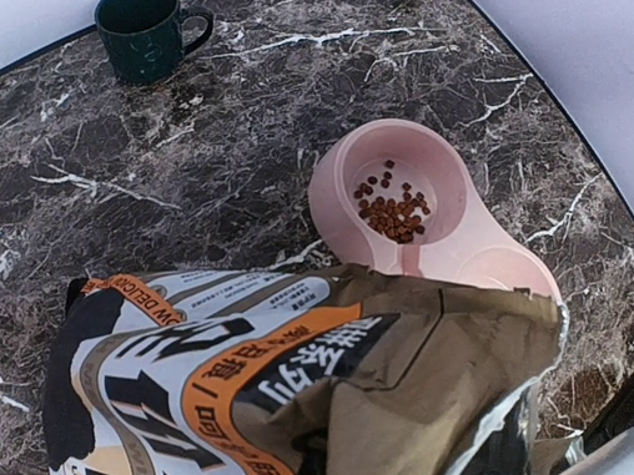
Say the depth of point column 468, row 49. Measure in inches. 20.9
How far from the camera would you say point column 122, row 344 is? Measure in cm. 16.3
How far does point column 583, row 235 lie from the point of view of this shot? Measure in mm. 464
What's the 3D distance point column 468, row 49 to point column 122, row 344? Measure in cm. 56.0
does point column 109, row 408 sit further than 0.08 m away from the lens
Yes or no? yes
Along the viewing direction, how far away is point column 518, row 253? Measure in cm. 37.8
